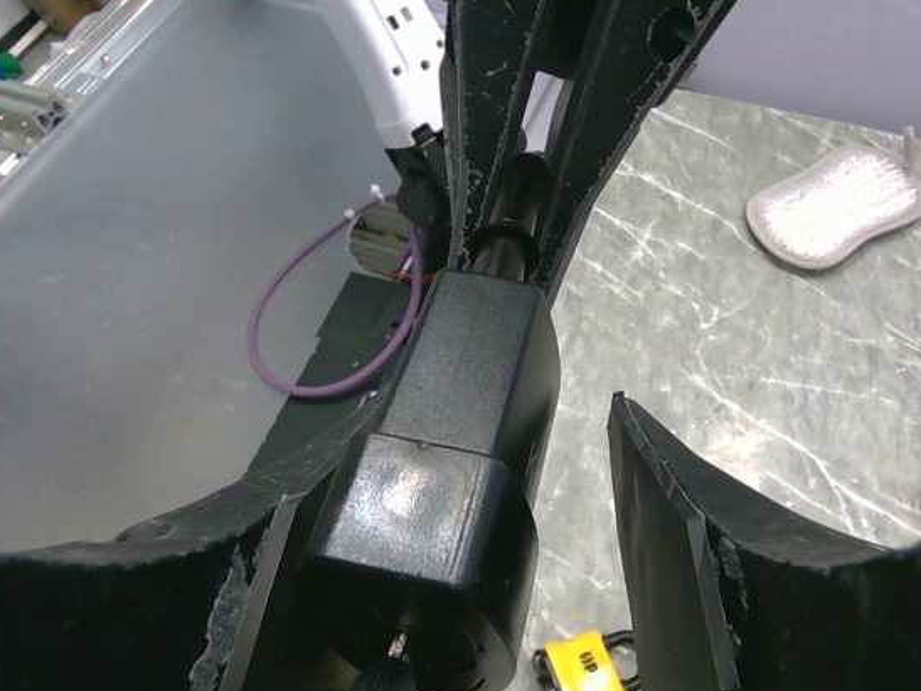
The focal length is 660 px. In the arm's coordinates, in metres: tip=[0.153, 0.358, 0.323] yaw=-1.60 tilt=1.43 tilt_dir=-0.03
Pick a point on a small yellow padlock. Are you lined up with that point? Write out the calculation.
Small yellow padlock: pixel (578, 678)
Going straight down, the gripper lands at: (505, 415)
Offset right in the picture ≈ 0.024 m
Offset up in the picture ≈ -0.033 m
Picture right, in the arm's axes = (cos(yaw), sin(yaw)) = (cos(-1.60), sin(-1.60)) = (-0.029, -1.000)
Picture up, in the arm's axes = (-sin(yaw), cos(yaw)) = (1.000, -0.029)
Move = offset right * picture right + offset up * picture up = 0.024 * (-0.029, -1.000) + (-0.033) * (1.000, -0.029) = (-0.034, -0.023) m
Target = tip + move = (0.153, 0.358) + (-0.034, -0.023) = (0.119, 0.335) m
Length of the move = sqrt((-0.034)^2 + (-0.023)^2) = 0.041 m
Lined up (within 0.02 m)? 0.041 >= 0.02, so no
